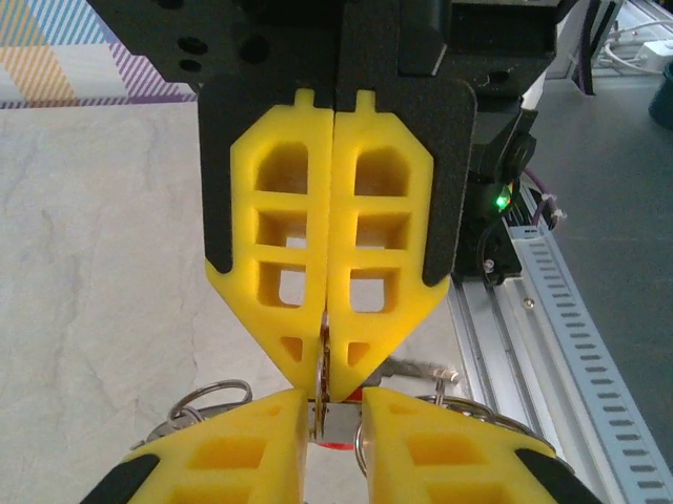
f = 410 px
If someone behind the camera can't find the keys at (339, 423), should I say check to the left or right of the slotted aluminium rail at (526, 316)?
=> Left.
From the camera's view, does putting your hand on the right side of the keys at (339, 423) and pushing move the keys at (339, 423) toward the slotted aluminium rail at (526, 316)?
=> No.
